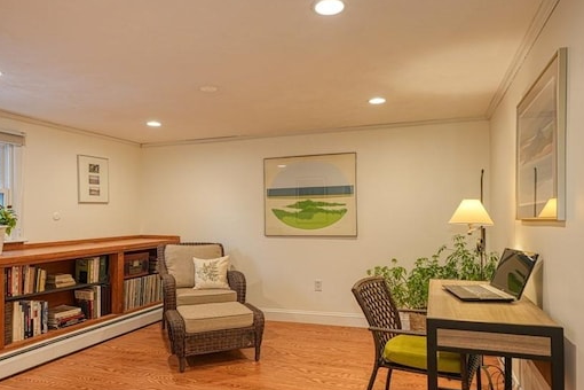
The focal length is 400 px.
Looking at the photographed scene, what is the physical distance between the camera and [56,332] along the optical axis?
3.48 meters

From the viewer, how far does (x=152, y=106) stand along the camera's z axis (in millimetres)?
3492

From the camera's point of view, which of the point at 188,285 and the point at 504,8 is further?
the point at 188,285

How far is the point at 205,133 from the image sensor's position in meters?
4.67

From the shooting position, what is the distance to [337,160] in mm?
4495

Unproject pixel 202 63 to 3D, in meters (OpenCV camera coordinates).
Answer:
(-0.57, -0.82, 2.54)

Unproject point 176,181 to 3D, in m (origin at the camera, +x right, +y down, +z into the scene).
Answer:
(-1.49, -0.17, 5.16)

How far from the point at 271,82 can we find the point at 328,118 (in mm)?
1259

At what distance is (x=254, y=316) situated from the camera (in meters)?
3.42

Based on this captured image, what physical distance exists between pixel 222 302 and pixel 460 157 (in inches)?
110

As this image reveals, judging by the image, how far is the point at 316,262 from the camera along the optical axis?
455 cm

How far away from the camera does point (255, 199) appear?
4807 mm

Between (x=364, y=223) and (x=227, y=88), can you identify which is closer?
(x=227, y=88)

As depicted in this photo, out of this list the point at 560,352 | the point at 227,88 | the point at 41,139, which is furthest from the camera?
the point at 41,139

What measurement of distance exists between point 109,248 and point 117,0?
2.81 meters

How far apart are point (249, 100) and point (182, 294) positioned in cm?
196

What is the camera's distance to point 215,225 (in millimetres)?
4977

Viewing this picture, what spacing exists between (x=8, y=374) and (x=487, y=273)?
3751 millimetres

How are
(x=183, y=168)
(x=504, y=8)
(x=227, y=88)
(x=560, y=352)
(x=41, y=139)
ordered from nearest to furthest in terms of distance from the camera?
1. (x=560, y=352)
2. (x=504, y=8)
3. (x=227, y=88)
4. (x=41, y=139)
5. (x=183, y=168)

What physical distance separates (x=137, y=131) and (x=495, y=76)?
11.8 feet

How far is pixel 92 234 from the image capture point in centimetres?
455

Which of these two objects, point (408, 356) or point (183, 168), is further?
point (183, 168)

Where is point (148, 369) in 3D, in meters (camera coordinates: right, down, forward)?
(-1.16, 1.41, 3.18)
